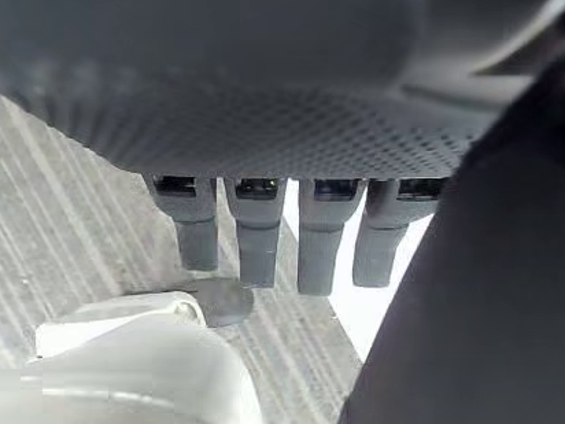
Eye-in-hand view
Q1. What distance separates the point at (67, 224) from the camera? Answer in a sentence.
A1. I'd say 56.7 centimetres.

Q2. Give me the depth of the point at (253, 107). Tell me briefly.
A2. 6.8 centimetres from the camera.

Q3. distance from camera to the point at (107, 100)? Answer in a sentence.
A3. It's about 6.7 centimetres away.

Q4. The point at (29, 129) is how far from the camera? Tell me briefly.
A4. Roughly 56.0 centimetres from the viewpoint.

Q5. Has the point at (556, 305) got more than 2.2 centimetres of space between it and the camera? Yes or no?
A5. Yes

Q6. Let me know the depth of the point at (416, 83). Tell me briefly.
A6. Roughly 6.3 centimetres from the viewpoint.

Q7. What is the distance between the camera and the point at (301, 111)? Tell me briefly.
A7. Close to 6.9 centimetres.

